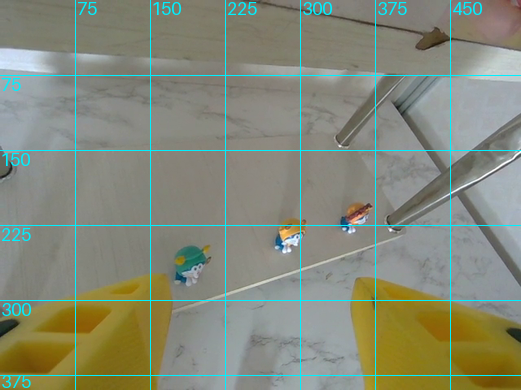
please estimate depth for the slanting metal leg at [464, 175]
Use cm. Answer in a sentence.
In camera coordinates, the slanting metal leg at [464, 175] has a depth of 36.6 centimetres.
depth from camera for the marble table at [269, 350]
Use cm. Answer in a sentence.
Along the camera's viewing axis, the marble table at [269, 350] is 37.0 centimetres out.
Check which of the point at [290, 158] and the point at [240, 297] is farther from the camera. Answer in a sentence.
Checking the point at [290, 158] against the point at [240, 297], the farther from the camera turns out to be the point at [290, 158].
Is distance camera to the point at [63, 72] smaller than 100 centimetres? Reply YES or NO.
YES
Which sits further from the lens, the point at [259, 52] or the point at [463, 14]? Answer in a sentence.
Depth comparison of the point at [463, 14] and the point at [259, 52]: the farther is the point at [463, 14].
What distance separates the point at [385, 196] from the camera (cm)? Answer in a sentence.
The camera's distance to the point at [385, 196] comes out to 49.7 centimetres.
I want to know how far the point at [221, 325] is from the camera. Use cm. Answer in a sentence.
The depth at the point at [221, 325] is 36.6 centimetres.
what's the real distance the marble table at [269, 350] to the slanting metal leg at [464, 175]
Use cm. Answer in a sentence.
A string stretched from the marble table at [269, 350] to the slanting metal leg at [464, 175] would measure 30.5 centimetres.
